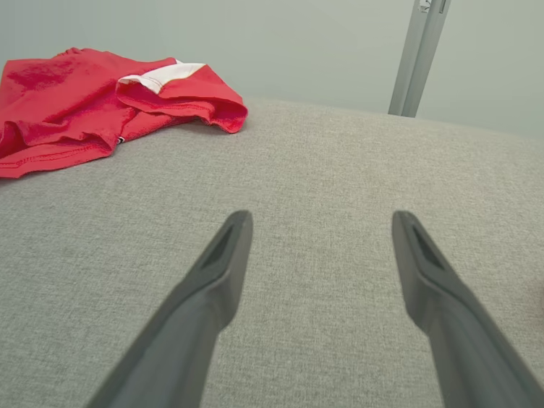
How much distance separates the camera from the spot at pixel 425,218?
The camera is 10.5 inches from the spot at pixel 425,218.
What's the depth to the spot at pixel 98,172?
About 12.1 inches.
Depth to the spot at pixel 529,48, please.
Close to 26.4 inches.
